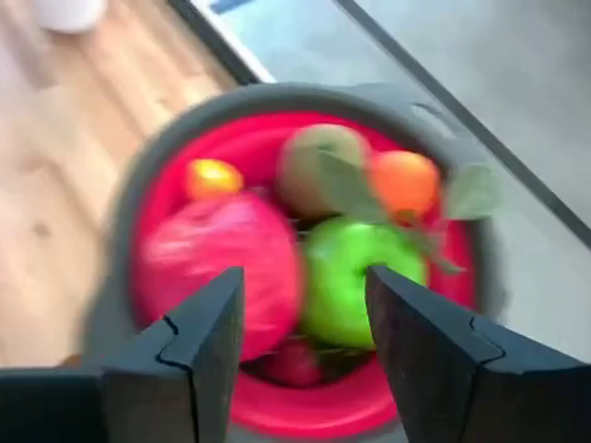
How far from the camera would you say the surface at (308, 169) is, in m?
About 0.212 metres
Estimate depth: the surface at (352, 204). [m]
About 0.208 metres
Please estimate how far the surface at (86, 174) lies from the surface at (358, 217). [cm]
About 33.9 centimetres
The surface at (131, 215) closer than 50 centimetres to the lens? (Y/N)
Y
